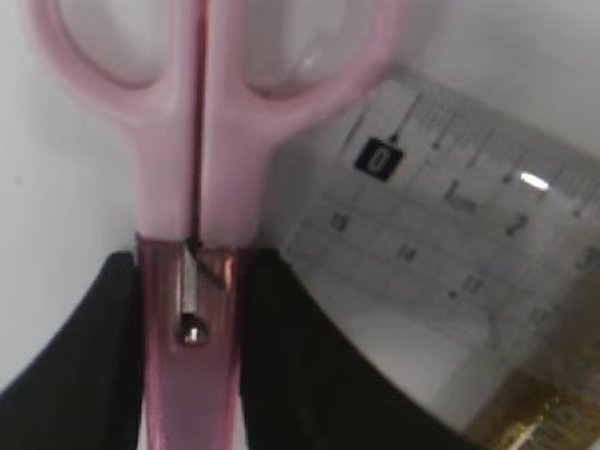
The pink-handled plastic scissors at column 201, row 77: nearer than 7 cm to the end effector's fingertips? yes
